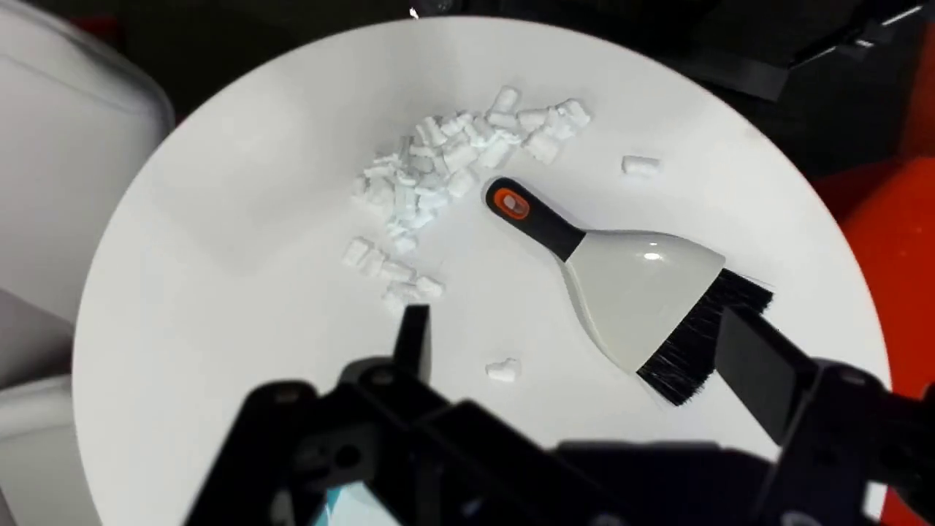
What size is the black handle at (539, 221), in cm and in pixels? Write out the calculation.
Real size ≈ 10.3 cm
Edge pixels: (490, 185), (575, 248)
Size in pixels = √((575 - 490)² + (248 - 185)²) = 106 px
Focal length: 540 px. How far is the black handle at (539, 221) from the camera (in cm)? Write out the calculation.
Distance = focal length · real size / size in pixels = 540 · 10.3 / 106 = 52.5 cm
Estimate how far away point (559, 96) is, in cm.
51.5
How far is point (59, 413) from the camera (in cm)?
77.9
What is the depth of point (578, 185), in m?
0.53
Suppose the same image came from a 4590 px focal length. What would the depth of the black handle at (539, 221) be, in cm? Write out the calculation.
Distance = focal length · real size / size in pixels = 4590 · 10.3 / 106 = 446.0 cm
